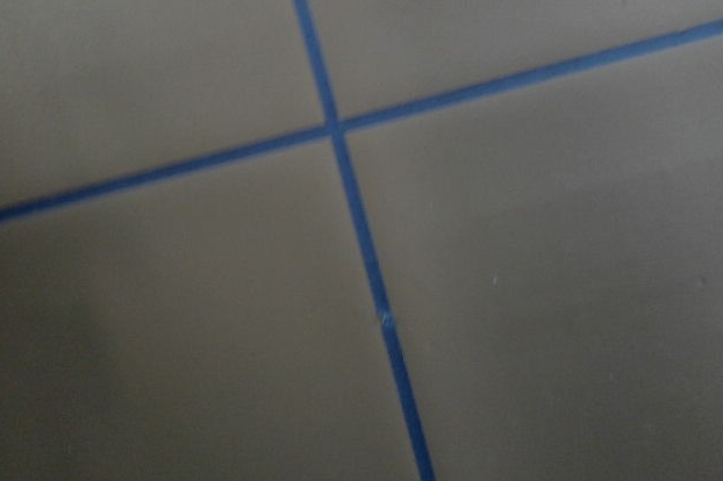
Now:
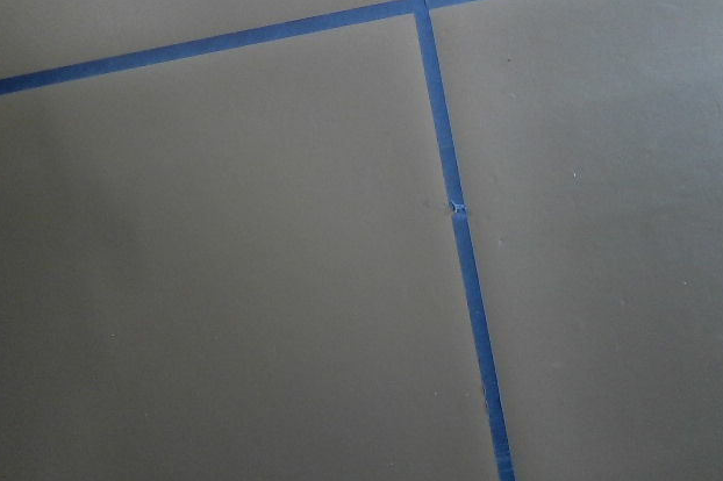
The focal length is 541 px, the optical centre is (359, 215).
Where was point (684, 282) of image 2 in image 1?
[608, 377]
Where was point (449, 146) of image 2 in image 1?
[373, 261]
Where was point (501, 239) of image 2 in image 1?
[429, 345]
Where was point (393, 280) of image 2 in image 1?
[330, 389]
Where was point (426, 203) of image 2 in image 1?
[355, 315]
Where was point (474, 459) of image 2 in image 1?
out of view
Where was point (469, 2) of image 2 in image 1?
[382, 124]
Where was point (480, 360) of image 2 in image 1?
[417, 461]
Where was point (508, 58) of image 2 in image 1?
[423, 174]
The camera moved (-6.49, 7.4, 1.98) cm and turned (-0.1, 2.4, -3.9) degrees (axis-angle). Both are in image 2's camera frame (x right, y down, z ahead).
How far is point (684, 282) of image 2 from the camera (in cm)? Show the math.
In image 1: (608, 377)
Lens distortion: small
Corrected for the turn = (608, 377) rotated by (0.1, -2.4, 3.9) degrees = (570, 389)
Parallax in x = 570 - 684 = -114 px
Pixels from centre = 570 - 359 = 211 px
Depth = (focal length * move right - pixels from centre * move ahead) / parallax = (541 * (-6.49) - 211 * 1.98) / (-114) = (-3511.09 - 417.78) / (-114) = -3928.87 / (-114) = 34.5 cm
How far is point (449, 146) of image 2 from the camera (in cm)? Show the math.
In image 1: (373, 261)
Lens distortion: small
Corrected for the turn = (373, 261) rotated by (0.1, -2.4, 3.9) degrees = (347, 260)
Parallax in y = 260 - 146 = 114 px
Pixels from centre = 260 - 215 = 45 px
Depth = (focal length * move down - pixels from centre * move ahead) / parallax = (541 * 7.4 - 45 * 1.98) / 114 = (4003.4 - 89.1) / 114 = 3914.3 / 114 = 34.3 cm
